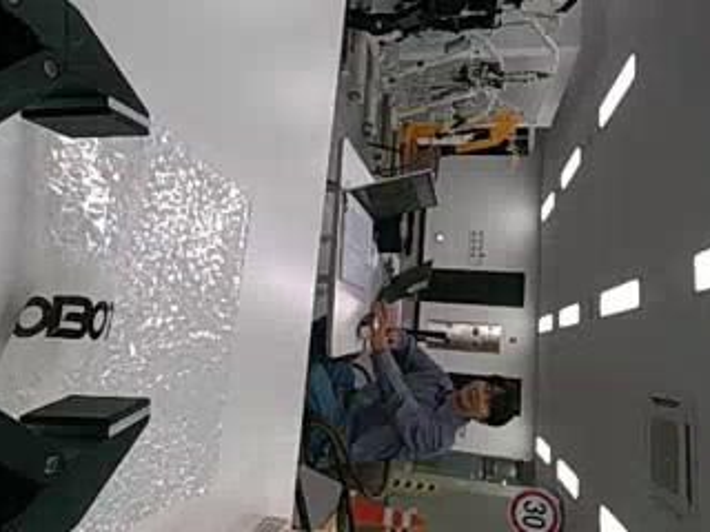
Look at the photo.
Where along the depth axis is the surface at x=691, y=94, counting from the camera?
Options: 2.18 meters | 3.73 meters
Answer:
3.73 meters
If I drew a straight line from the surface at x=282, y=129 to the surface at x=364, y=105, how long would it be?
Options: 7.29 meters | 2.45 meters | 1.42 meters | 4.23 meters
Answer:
4.23 meters
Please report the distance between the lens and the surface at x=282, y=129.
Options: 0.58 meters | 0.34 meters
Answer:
0.58 meters
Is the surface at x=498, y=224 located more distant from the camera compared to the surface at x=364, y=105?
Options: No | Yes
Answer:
Yes
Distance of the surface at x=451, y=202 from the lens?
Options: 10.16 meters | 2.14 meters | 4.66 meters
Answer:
10.16 meters
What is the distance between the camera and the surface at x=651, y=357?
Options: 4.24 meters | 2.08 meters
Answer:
4.24 meters
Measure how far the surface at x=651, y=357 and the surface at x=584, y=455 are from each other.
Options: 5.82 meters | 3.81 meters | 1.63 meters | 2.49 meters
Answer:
2.49 meters
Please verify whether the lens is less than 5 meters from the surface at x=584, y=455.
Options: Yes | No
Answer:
No
